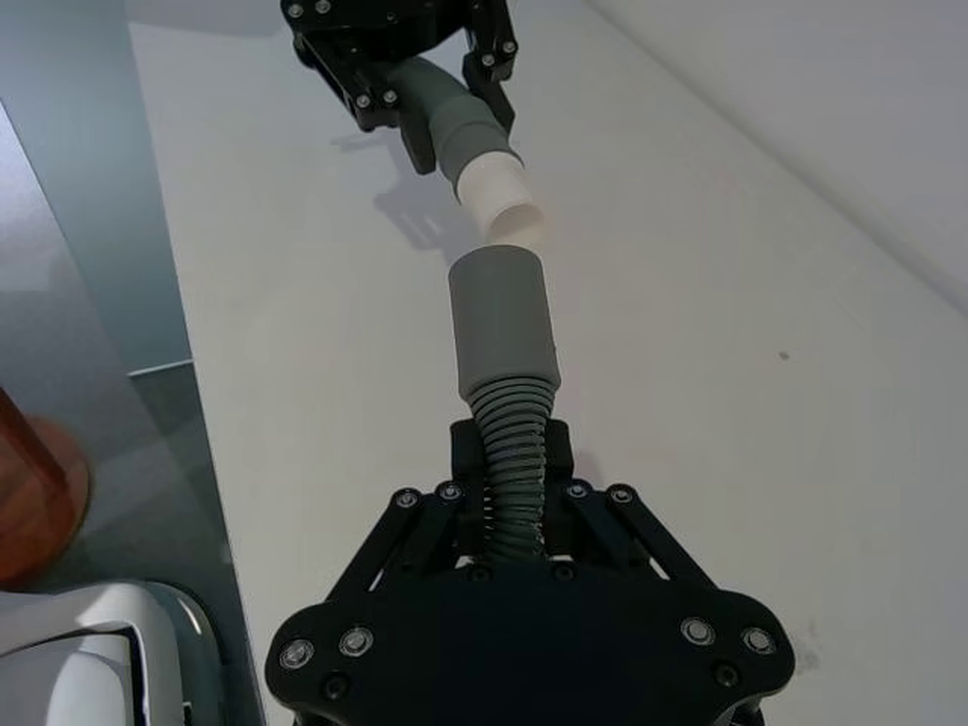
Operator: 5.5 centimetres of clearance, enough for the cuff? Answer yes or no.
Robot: yes
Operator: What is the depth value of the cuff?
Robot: About 16.7 centimetres from the camera.
